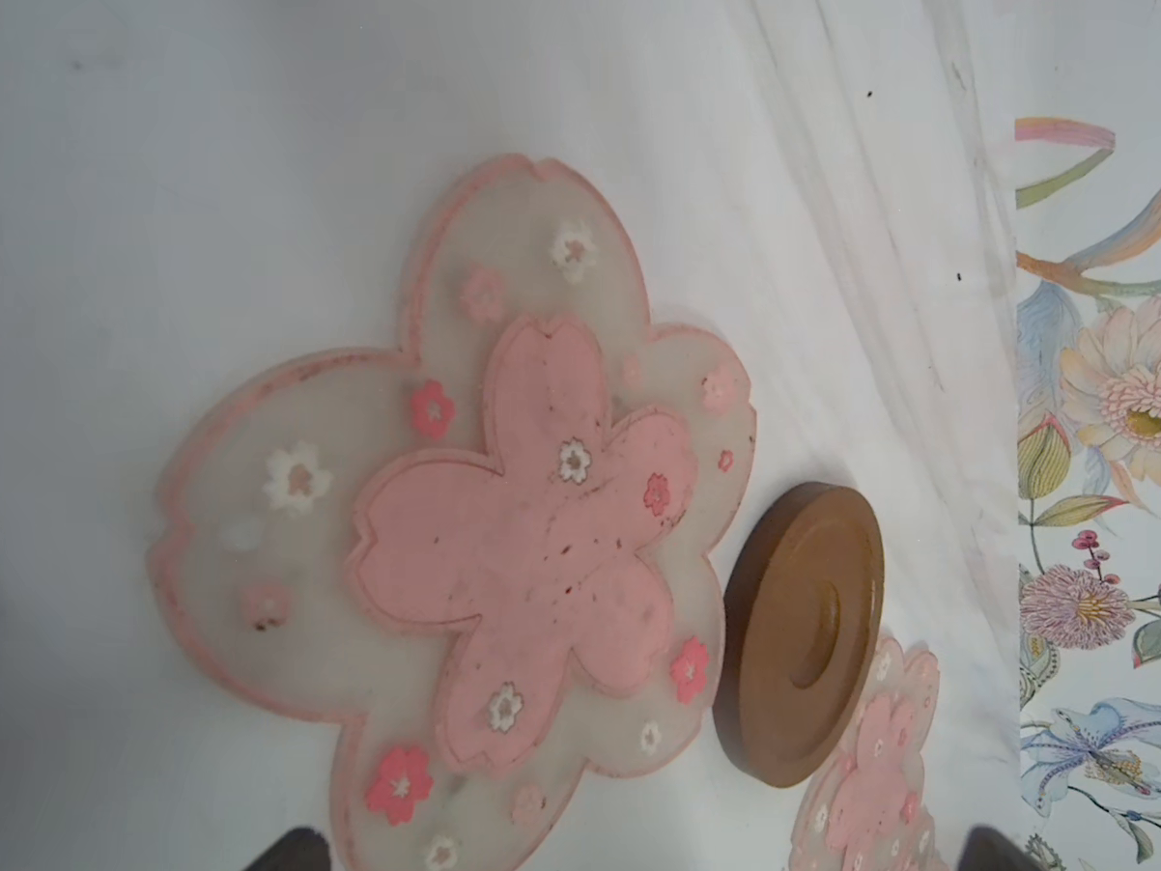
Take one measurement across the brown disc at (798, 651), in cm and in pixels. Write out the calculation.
Physical size ≈ 10.9 cm
Edge pixels: (786, 787), (815, 484)
Apparent size = √((815 - 786)² + (787 - 484)²) = 304 px
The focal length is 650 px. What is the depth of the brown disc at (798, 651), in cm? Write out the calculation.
Distance from the camera = focal length × physical size / apparent size = 650 × 10.9 / 304 = 23.3 cm
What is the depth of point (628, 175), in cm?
15.9
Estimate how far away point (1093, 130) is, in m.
0.381
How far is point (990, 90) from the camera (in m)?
0.328
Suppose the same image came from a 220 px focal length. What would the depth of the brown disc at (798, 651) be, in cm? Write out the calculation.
Distance from the camera = focal length × physical size / apparent size = 220 × 10.9 / 304 = 7.9 cm
